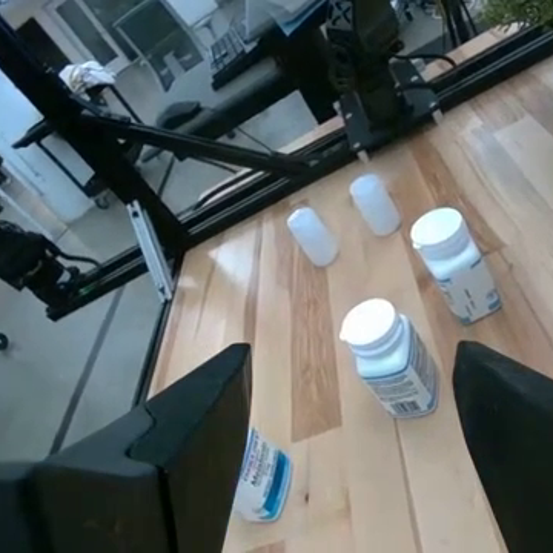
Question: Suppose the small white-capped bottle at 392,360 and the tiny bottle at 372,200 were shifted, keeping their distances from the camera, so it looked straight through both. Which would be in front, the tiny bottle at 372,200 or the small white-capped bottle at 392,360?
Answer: The small white-capped bottle

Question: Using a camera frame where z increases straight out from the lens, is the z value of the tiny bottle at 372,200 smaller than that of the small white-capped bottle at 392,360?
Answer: No

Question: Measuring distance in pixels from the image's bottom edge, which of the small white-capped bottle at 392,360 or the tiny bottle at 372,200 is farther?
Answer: The tiny bottle

